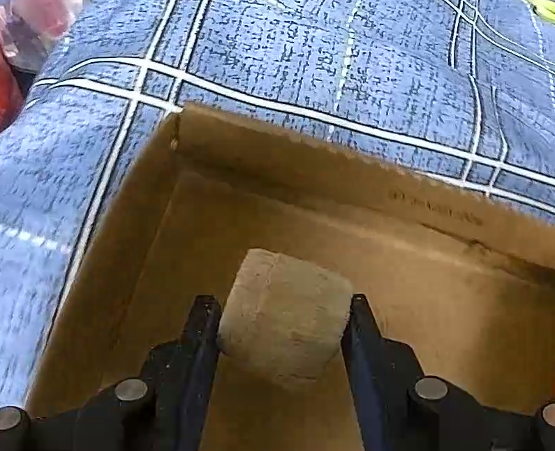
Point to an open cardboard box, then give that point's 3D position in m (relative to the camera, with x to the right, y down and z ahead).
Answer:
(352,171), at (0.026, -0.018, 0.145)

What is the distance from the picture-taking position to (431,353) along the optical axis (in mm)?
156

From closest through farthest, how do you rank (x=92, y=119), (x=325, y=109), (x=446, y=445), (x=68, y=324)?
(x=446, y=445) < (x=68, y=324) < (x=92, y=119) < (x=325, y=109)

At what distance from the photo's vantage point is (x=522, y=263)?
0.170 meters

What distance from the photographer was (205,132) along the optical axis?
14.1 cm

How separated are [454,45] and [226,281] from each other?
19.8 centimetres

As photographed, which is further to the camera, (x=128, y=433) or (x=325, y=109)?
(x=325, y=109)

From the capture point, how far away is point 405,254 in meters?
0.171

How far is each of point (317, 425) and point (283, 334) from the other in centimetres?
5.9

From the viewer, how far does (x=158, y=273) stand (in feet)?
0.493

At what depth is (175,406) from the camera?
7.7 cm

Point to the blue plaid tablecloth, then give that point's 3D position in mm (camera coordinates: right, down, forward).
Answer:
[318,46], at (19, -82, 184)

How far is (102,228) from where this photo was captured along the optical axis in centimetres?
11.5

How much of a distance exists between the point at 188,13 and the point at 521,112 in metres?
0.179

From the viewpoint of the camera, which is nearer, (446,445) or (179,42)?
(446,445)

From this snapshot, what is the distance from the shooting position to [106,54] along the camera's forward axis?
0.165 m

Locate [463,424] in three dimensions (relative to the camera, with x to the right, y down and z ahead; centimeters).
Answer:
(3.4, 3.7, 6.8)

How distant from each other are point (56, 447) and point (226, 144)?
0.354ft

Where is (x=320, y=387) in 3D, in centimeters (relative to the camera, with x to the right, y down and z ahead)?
(1.5, 5.7, 14.4)
